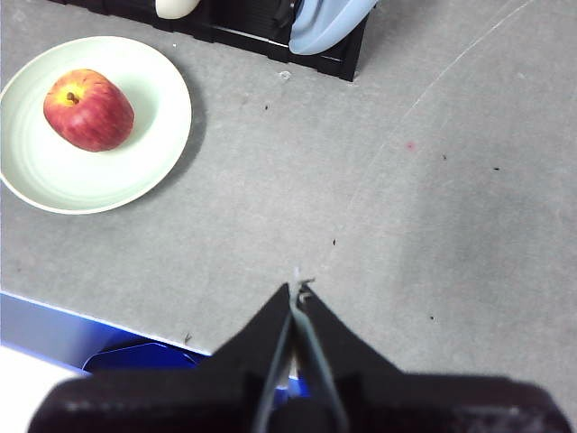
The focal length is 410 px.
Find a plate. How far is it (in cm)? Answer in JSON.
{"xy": [136, 158], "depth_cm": 42.0}
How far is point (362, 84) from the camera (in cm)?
45.1
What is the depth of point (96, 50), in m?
0.438
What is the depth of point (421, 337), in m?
0.372
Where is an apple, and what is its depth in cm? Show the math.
Pixel: (88, 108)
Edges: (65, 139), (113, 84)
Span in pixels = √((113 - 65)² + (139 - 84)²) = 73 px
True span ≈ 6.6 cm
Distance = focal length · true span / span in pixels = 410 · 6.6 / 73 = 37.1 cm
